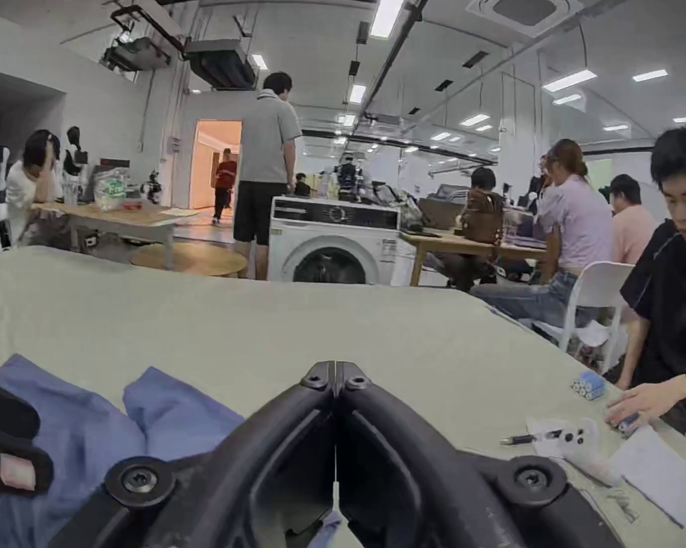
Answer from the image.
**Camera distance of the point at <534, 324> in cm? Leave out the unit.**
106.0

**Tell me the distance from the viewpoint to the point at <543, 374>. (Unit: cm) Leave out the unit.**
49.2

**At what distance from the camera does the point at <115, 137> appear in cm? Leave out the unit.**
385.5

